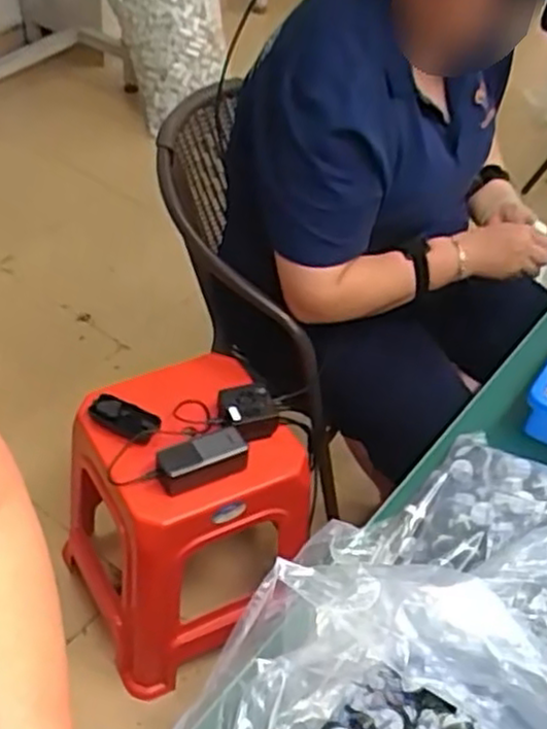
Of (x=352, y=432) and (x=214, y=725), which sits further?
(x=352, y=432)

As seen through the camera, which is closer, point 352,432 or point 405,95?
point 405,95

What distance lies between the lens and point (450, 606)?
1.568 ft

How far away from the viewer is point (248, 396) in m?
1.164

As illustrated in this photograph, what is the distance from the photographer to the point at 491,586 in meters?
0.494

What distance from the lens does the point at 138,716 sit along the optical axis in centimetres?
125.7

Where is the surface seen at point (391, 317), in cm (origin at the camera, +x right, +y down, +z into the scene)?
(17.6, -6.0, 120.0)

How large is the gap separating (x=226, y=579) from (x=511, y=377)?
2.491ft

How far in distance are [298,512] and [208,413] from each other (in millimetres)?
220

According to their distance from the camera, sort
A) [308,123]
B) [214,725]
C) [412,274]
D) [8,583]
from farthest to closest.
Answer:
1. [412,274]
2. [308,123]
3. [214,725]
4. [8,583]

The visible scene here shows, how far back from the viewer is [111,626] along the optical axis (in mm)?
1264

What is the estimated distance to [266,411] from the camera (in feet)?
3.797

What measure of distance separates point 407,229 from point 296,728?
0.877 meters

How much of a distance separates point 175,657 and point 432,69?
1000mm

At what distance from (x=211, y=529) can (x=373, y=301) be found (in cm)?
42.1

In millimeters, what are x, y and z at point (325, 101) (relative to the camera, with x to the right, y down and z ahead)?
(57, -311, 1020)

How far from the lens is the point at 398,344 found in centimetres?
119.9

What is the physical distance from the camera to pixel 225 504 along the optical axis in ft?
3.487

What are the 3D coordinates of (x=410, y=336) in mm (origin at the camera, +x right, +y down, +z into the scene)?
(205, -32, 1198)

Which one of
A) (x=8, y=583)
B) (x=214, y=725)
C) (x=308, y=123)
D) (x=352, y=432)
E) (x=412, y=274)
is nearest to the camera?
(x=8, y=583)

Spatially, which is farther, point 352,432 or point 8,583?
point 352,432

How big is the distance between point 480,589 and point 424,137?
79.5 centimetres

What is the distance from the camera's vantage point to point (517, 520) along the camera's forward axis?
2.158ft
